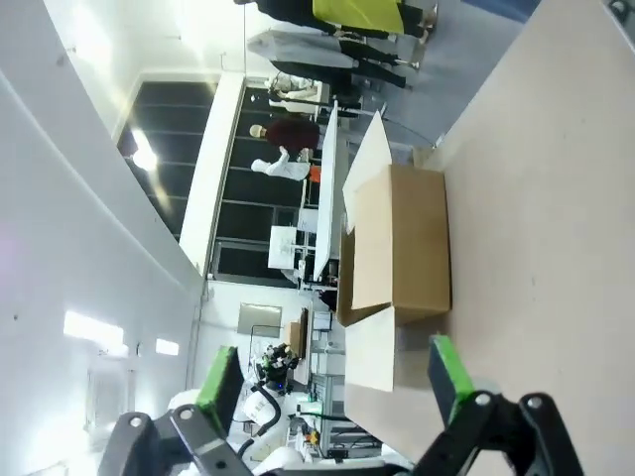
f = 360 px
**Question:** Quick check: how far is point x=579, y=156 from point x=37, y=268?
[A] 2.7m [B] 5.4m
**Answer:** A

**Question:** Compare the depth of point x=178, y=112 and point x=585, y=85. Which is farther?
[A] point x=585, y=85 [B] point x=178, y=112
**Answer:** B

**Question:** From the camera's point of view, is point x=220, y=118 more than 2m away?
[A] No [B] Yes
**Answer:** B

**Question:** Please tell me the depth of point x=189, y=382 as seen from the camera.
[A] 5.1m [B] 10.8m [C] 49.1m [D] 23.1m
**Answer:** A

**Question:** How far is point x=37, y=268 from me, looking through this camera?
[A] 3.7m [B] 1.9m [C] 1.0m
**Answer:** B

**Question:** Okay, point x=579, y=156 versus point x=549, y=175: which one's closer to the camera?
[A] point x=549, y=175 [B] point x=579, y=156
**Answer:** B

